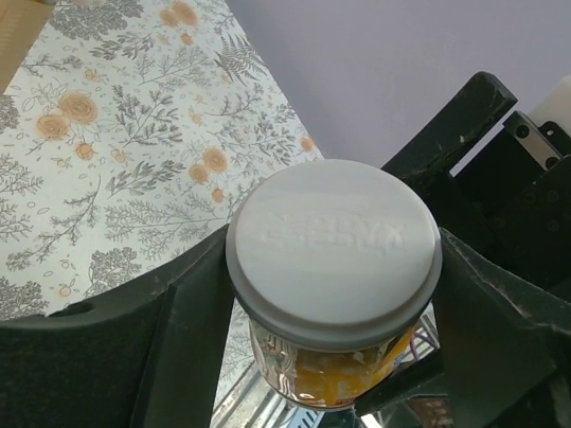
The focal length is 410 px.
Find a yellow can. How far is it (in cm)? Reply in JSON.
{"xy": [333, 226], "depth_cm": 12.2}
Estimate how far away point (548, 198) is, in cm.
17.6
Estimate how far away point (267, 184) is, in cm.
13.0
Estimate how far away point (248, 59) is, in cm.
75.0
